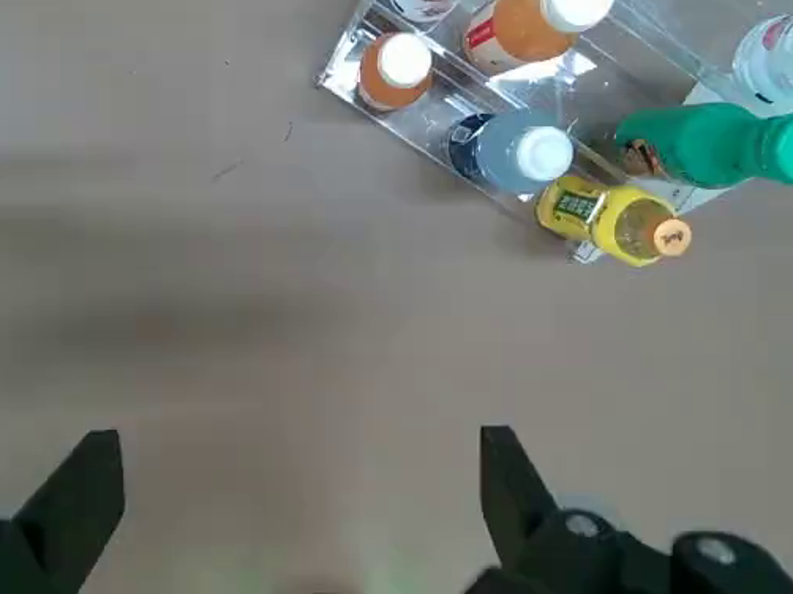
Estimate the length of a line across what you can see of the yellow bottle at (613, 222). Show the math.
True span ≈ 5.7 cm
Edges: (602, 249), (629, 187)
Span in the image = √((629 − 602)² + (249 − 187)²) = 68 px
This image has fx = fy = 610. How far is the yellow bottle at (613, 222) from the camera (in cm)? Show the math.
Distance = focal length × true span ÷ span in the image = 610 × 5.7 ÷ 68 = 51.1 cm
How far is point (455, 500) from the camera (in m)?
0.716
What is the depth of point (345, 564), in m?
0.726
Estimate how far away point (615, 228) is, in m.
0.502
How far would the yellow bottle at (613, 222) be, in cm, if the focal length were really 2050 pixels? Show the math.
Distance = focal length × true span ÷ span in the image = 2050 × 5.7 ÷ 68 = 171.8 cm
